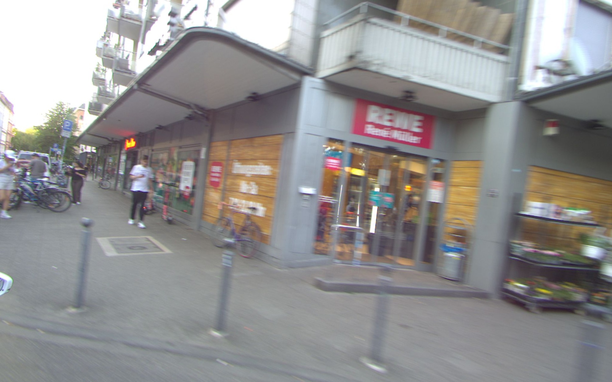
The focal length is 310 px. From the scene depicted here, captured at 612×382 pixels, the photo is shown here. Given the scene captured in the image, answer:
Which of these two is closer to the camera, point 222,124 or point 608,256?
point 608,256

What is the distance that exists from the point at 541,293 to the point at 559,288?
0.59 meters

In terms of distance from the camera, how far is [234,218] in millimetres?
7277

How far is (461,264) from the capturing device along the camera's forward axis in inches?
234

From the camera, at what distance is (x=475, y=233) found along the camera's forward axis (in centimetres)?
596

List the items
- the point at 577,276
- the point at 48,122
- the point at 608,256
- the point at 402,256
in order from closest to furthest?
the point at 608,256
the point at 577,276
the point at 402,256
the point at 48,122

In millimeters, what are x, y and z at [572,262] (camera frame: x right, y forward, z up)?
(4365, 5176, -998)

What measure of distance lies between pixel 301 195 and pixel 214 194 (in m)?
3.56

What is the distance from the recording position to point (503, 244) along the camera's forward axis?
5605 millimetres

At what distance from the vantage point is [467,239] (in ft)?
20.2

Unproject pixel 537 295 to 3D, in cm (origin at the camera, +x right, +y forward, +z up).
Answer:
(376, 514, -151)

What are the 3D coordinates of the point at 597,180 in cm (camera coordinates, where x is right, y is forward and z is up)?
(572, 622, 36)

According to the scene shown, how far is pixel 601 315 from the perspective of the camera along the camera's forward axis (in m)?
5.59

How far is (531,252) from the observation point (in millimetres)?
5336

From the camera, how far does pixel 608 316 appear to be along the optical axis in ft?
17.9

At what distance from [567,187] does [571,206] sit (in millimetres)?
379

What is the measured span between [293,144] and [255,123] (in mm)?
1651

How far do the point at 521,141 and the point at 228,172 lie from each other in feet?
20.6

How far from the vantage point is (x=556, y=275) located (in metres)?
6.01

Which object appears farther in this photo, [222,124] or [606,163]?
[222,124]

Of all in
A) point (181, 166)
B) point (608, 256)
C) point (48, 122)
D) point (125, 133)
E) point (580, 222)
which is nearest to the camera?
point (580, 222)

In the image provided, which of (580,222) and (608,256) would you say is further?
(608,256)

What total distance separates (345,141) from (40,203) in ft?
30.8
